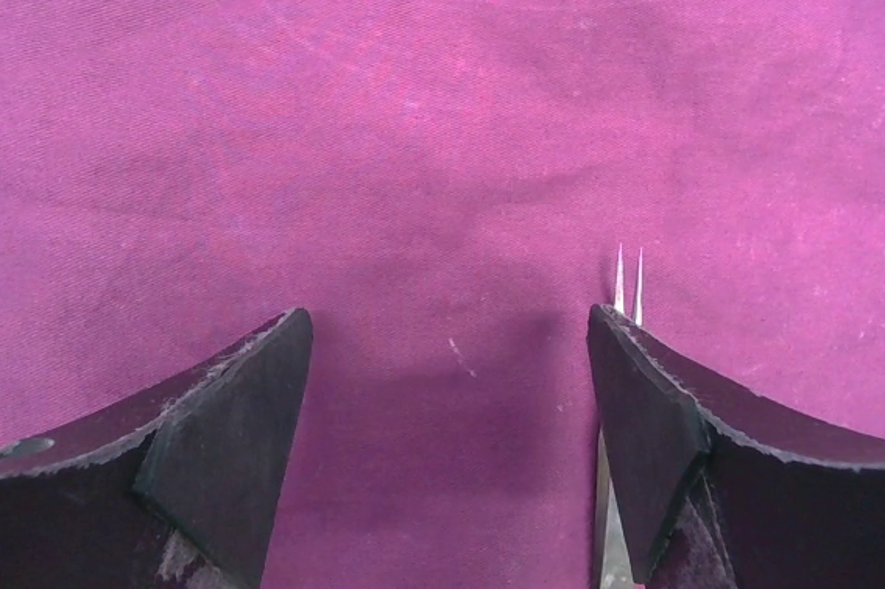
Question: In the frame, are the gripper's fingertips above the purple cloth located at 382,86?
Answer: No.

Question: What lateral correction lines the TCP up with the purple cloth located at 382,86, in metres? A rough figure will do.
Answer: Left: 0.02 metres.

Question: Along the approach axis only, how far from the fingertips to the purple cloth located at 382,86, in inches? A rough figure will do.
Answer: About 2 inches.

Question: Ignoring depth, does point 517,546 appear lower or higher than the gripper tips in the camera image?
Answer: Lower.

